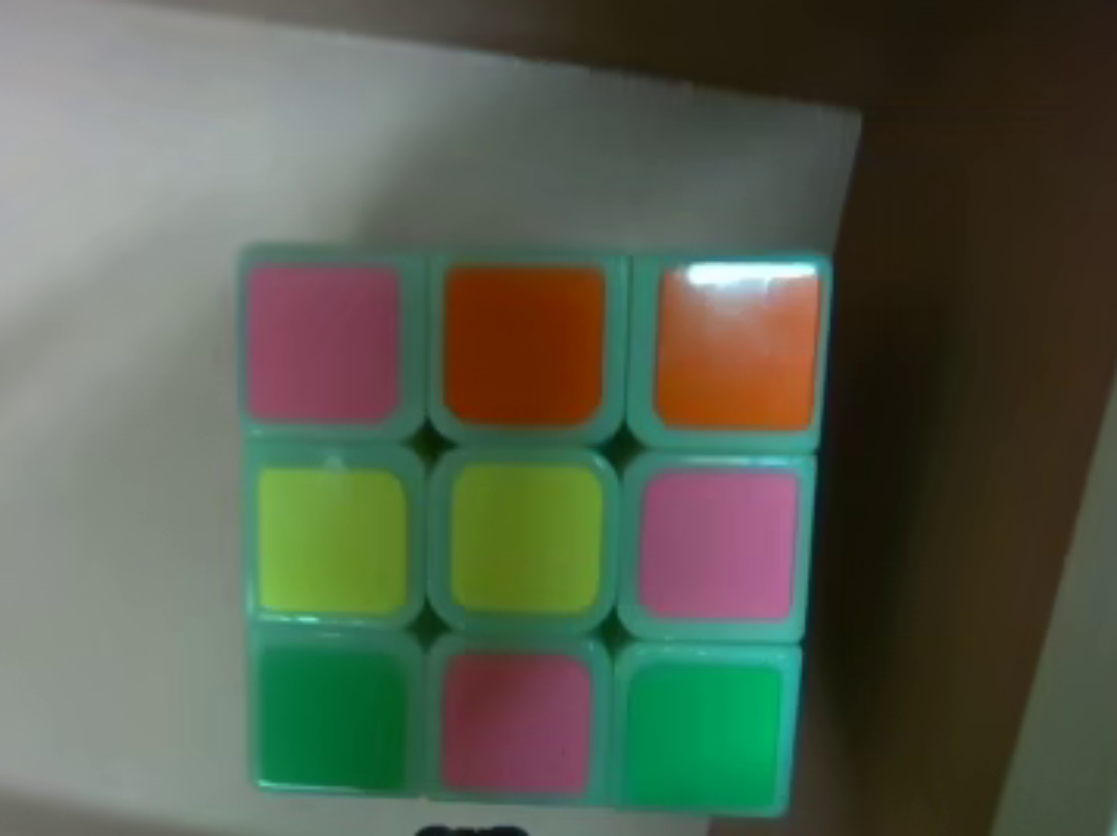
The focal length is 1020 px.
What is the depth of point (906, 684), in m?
0.101
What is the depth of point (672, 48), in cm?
14.2
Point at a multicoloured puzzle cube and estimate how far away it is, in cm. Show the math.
Position in the image: (531, 413)
Endpoints: (248, 528), (810, 535)
Size in the image = sqrt((810 - 248)^2 + (535 - 528)^2) = 562 px
Real size ≈ 5.3 cm
Depth = focal length * real size / size in the image = 1020 * 5.3 / 562 = 9.6 cm
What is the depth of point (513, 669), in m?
0.099
